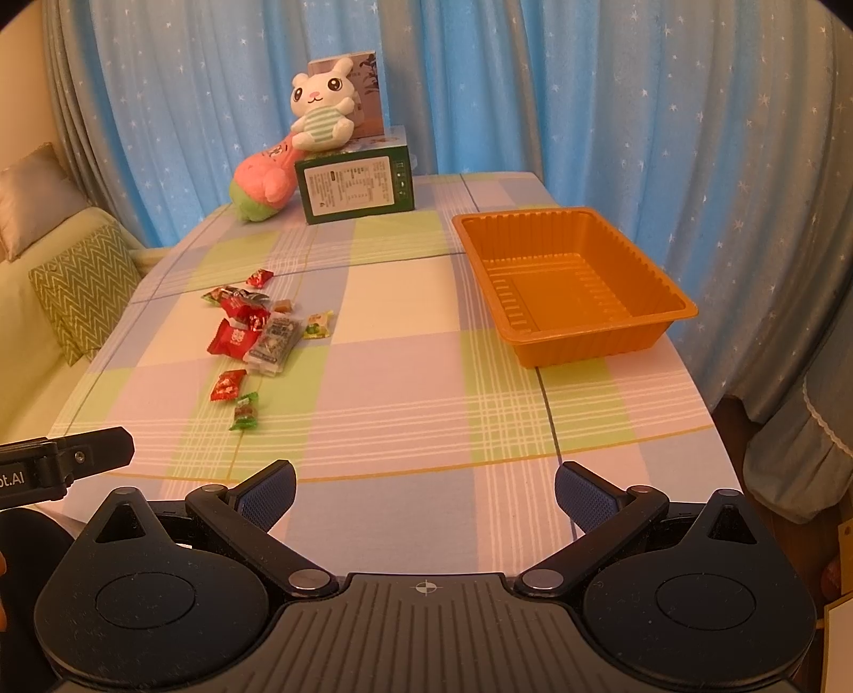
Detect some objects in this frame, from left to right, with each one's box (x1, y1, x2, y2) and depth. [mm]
- green snack packet: [202, 286, 236, 305], 527 mm
- red snack packet: [207, 319, 260, 360], 426 mm
- red snack packet: [210, 369, 247, 401], 389 mm
- red snack packet: [220, 296, 270, 332], 468 mm
- pink plush toy: [229, 134, 305, 222], 683 mm
- green snack packet: [229, 392, 258, 430], 362 mm
- clear plastic snack package: [244, 313, 302, 375], 415 mm
- red snack packet: [246, 269, 274, 288], 550 mm
- white plush toy: [291, 58, 357, 151], 583 mm
- green cardboard box: [295, 126, 414, 224], 646 mm
- clear plastic snack package: [303, 311, 334, 339], 459 mm
- orange plastic basket: [453, 208, 698, 368], 494 mm

